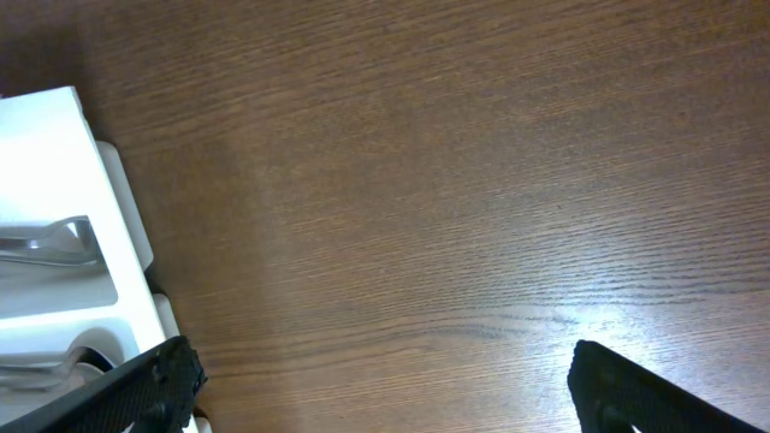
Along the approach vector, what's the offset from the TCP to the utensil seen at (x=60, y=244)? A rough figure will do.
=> 154 millimeters
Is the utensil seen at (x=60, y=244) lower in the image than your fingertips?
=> no
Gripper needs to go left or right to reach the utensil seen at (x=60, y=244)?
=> left
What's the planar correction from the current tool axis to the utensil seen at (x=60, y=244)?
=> left 216 millimeters, then down 54 millimeters
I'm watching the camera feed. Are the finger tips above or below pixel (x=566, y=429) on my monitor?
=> above
